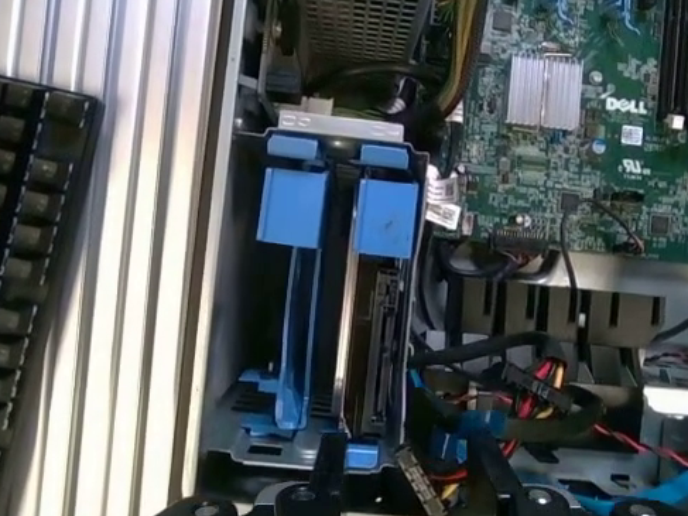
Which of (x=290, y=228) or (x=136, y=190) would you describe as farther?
(x=136, y=190)

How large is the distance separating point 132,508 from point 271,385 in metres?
0.20

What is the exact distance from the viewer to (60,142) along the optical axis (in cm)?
32.1

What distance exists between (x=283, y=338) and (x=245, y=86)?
9.5 centimetres

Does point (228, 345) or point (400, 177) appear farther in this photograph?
point (228, 345)

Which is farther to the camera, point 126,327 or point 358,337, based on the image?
point 126,327

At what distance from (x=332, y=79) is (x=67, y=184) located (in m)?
0.17

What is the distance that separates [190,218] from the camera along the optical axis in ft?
1.15

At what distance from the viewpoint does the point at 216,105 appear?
180mm

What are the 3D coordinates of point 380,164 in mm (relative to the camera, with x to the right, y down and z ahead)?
(13, -32, 189)

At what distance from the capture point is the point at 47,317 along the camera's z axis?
0.34 meters

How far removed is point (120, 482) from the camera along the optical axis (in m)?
0.36

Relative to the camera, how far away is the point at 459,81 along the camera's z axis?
254 millimetres

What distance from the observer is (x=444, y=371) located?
0.810 ft

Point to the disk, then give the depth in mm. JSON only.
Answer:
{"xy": [376, 344], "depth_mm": 199}

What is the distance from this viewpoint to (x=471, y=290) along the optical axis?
25.7 centimetres

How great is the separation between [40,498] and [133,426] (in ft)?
0.23

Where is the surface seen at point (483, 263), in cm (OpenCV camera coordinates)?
(8.2, 0.3, 32.5)
